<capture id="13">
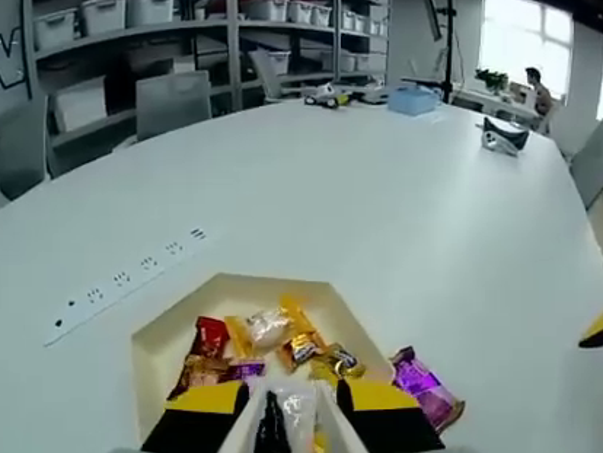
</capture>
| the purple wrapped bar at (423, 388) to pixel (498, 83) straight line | 3911 mm |
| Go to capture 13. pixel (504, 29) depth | 3447 mm |
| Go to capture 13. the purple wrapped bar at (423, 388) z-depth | 209 mm |
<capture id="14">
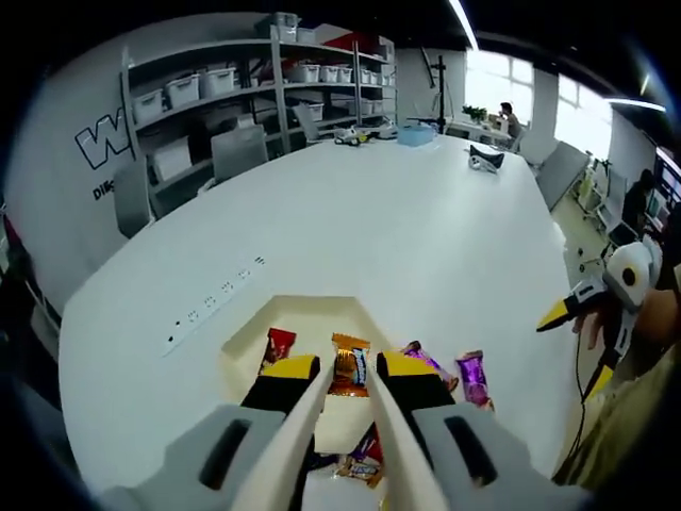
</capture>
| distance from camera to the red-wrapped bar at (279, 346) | 257 mm |
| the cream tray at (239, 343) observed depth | 257 mm |
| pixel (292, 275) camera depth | 381 mm |
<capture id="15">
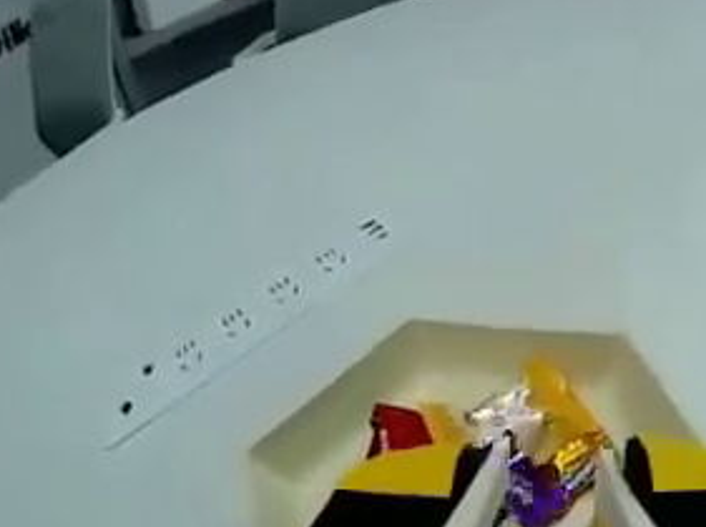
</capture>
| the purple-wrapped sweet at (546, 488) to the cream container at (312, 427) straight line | 117 mm |
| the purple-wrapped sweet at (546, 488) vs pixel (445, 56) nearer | The purple-wrapped sweet at (546, 488) |
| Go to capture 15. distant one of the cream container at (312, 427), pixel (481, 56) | Pixel (481, 56) |
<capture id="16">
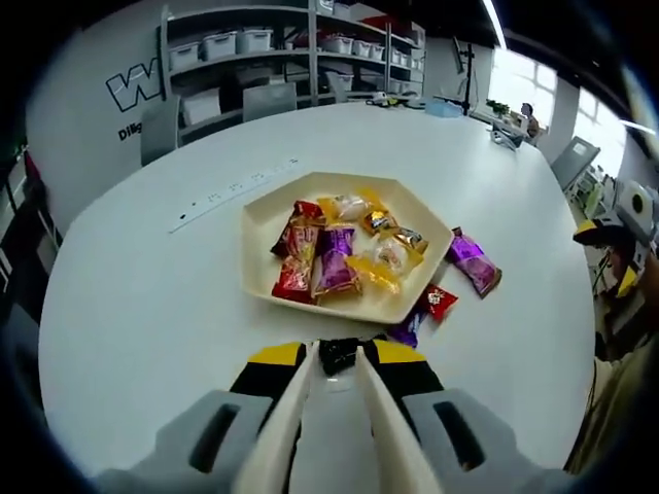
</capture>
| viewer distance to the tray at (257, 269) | 186 mm |
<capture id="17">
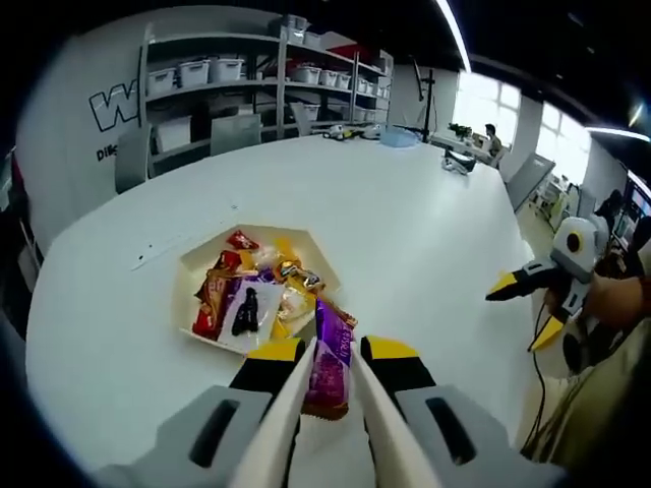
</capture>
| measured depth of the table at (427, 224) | 421 mm |
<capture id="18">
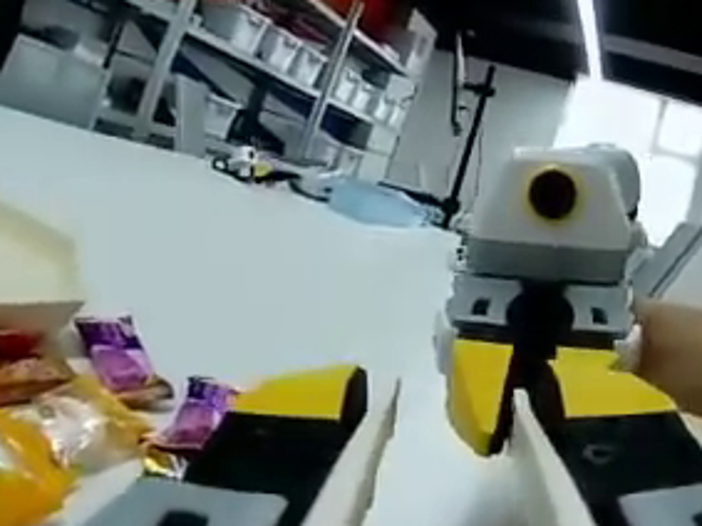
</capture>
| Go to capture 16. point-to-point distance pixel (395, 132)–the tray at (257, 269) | 594 mm |
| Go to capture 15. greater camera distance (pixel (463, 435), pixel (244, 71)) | Pixel (244, 71) |
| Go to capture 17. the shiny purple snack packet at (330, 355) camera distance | 115 mm |
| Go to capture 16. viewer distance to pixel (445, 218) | 265 mm |
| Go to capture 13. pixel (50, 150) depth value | 1299 mm |
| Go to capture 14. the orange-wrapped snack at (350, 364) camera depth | 129 mm |
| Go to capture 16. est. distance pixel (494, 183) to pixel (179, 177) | 714 mm |
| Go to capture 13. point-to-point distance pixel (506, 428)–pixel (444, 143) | 807 mm |
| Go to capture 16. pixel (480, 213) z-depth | 278 mm |
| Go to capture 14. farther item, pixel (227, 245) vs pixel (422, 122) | Pixel (422, 122) |
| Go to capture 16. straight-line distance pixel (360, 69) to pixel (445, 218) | 3659 mm |
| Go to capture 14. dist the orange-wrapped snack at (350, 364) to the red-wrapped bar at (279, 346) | 161 mm |
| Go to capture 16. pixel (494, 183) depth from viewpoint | 361 mm |
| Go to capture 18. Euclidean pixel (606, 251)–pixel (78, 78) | 2067 mm |
